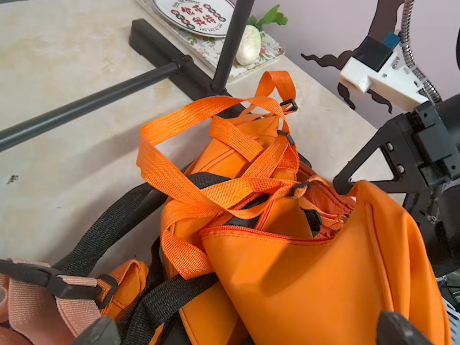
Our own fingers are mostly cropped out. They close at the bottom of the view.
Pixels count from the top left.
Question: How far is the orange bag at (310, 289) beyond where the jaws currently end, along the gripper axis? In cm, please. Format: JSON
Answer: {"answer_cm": 8.2}

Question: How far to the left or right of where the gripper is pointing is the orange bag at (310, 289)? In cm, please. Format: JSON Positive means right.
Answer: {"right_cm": 4.5}

